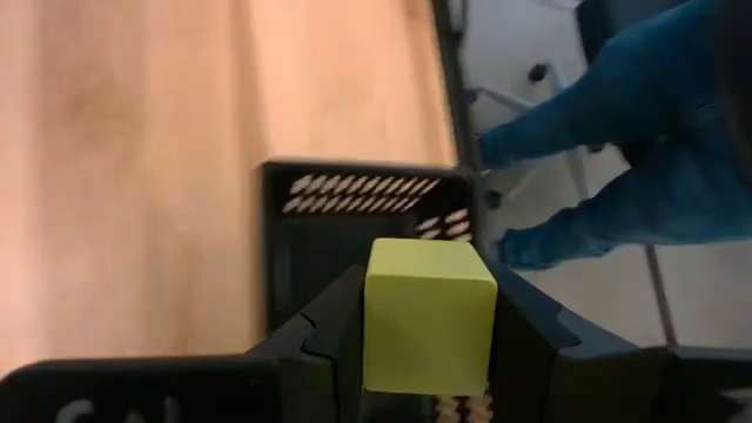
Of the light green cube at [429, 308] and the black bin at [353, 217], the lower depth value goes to the light green cube.
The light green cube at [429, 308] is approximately 2.8cm in width.
